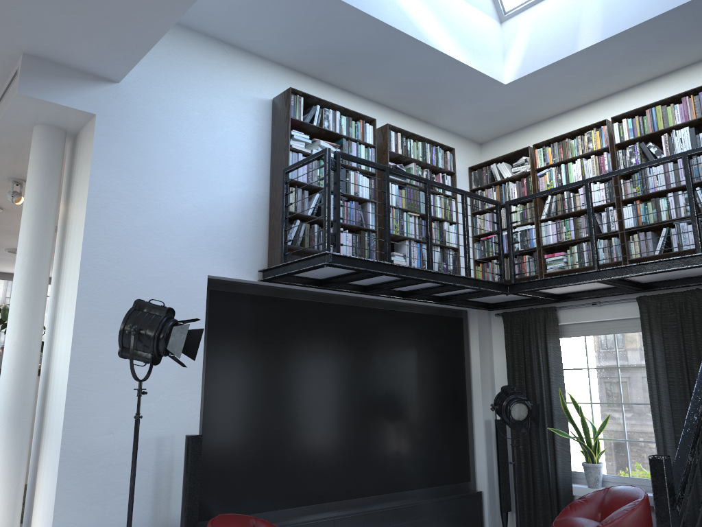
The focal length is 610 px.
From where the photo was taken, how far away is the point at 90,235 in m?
4.33

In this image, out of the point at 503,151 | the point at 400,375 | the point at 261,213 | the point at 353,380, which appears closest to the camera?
the point at 261,213

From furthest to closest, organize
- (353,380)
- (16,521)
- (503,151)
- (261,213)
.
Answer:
(503,151), (353,380), (261,213), (16,521)

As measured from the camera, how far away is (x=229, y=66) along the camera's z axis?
17.7 ft

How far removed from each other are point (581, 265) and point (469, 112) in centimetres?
207

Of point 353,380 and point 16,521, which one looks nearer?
point 16,521

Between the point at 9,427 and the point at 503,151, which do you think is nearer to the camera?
the point at 9,427

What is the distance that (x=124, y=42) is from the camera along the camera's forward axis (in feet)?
13.6

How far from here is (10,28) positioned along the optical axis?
3980mm

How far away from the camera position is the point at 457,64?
577cm

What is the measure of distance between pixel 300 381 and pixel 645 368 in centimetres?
330

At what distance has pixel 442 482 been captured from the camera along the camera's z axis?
627cm

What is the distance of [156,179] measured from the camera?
4.74 m

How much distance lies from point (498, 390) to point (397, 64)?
3.76m

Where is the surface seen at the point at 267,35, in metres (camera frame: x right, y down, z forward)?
(-0.73, -1.77, 5.29)

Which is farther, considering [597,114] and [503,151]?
[503,151]

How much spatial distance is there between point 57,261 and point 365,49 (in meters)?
3.16

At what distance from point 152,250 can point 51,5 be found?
70.3 inches

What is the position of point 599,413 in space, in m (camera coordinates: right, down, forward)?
(2.49, 1.75, 6.10)

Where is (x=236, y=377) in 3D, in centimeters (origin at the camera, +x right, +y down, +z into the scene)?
(-94, 113, 499)

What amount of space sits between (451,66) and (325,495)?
4097 mm

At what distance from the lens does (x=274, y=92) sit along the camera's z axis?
18.6ft

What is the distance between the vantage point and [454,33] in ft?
18.8
